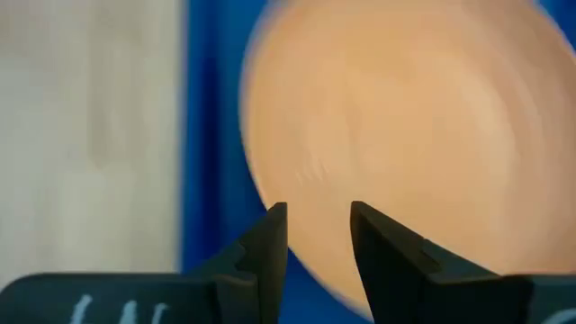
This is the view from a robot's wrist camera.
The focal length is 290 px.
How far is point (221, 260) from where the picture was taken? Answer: About 2.5 inches
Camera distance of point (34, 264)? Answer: About 6.1 inches
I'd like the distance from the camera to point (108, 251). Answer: About 6.4 inches
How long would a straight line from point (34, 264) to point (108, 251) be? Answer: About 1.4 inches
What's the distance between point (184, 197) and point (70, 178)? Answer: About 2.5 inches
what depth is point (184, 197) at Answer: About 6.9 inches
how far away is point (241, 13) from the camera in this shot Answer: About 8.1 inches
